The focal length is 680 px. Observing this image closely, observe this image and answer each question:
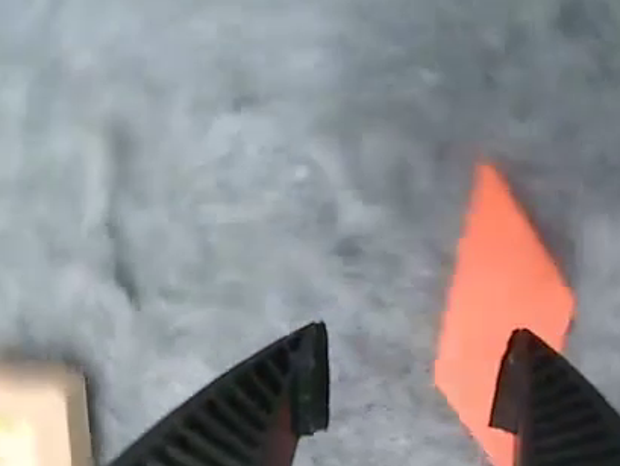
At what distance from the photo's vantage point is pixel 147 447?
97 mm

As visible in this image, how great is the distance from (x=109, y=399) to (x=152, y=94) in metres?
0.076

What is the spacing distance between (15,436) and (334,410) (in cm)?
7.9

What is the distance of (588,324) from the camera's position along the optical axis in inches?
5.71

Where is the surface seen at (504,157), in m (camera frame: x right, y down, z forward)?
(0.041, -0.016, 0.140)

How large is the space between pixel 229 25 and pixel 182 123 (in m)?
0.024

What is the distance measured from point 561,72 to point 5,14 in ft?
0.390

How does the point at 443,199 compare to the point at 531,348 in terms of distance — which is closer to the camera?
the point at 531,348

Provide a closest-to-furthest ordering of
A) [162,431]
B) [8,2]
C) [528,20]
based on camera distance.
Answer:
[162,431] < [528,20] < [8,2]

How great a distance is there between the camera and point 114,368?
0.172 metres

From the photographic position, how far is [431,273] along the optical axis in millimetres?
149

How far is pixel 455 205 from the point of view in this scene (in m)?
0.145

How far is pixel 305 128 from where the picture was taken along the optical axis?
0.147 metres

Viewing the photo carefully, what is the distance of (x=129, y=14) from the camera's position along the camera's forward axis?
149 mm

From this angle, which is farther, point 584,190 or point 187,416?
point 584,190

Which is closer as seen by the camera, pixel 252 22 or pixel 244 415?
pixel 244 415

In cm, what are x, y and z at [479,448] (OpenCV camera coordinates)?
(4.0, 5.1, 15.8)

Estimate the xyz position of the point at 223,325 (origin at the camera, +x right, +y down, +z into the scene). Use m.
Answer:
(-0.020, 0.022, 0.163)

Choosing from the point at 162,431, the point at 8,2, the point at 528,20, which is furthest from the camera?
the point at 8,2

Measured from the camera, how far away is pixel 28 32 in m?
0.156

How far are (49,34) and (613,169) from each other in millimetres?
123

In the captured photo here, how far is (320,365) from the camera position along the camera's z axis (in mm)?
121

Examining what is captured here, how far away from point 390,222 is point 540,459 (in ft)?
0.221
